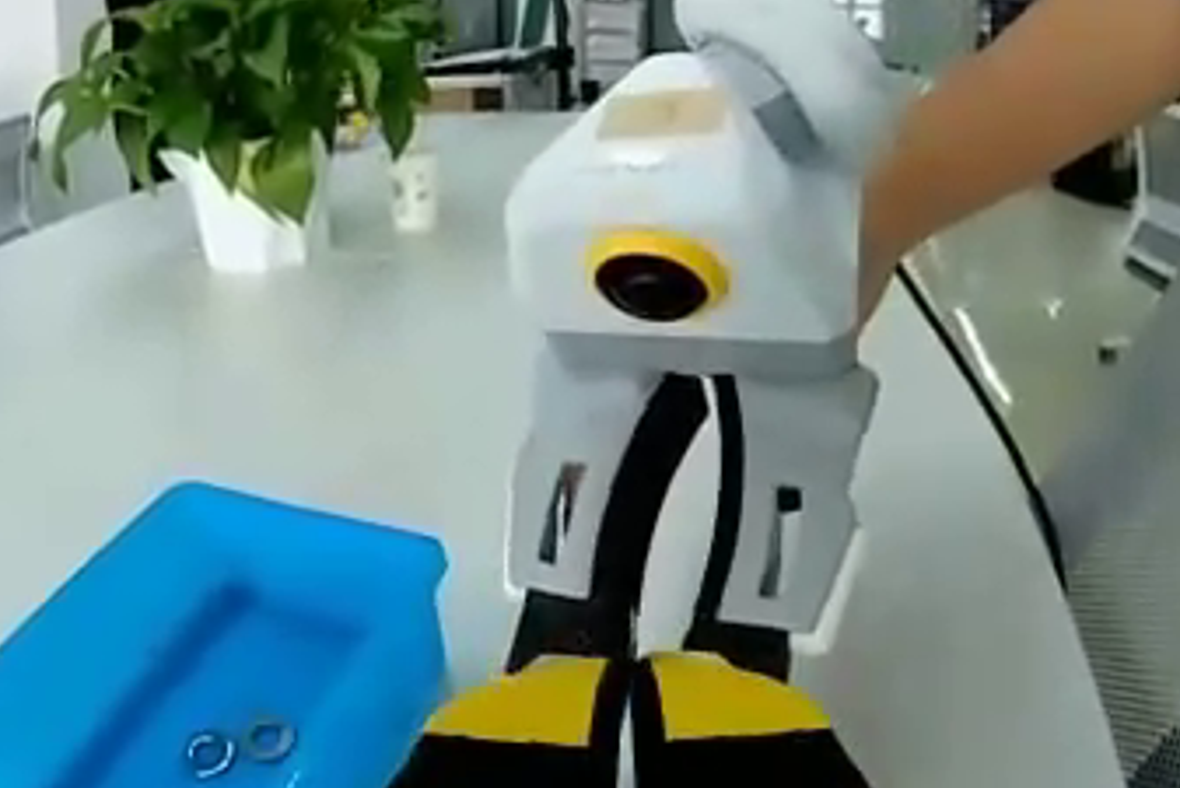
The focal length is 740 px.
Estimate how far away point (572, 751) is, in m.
0.082
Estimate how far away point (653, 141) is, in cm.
13.4
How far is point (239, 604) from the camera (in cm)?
25.7
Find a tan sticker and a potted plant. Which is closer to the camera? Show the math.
Tan sticker: at (656, 113), depth: about 14.0 cm
Potted plant: at (299, 26), depth: about 52.8 cm
Comparison: 14.0 < 52.8
Closer: tan sticker
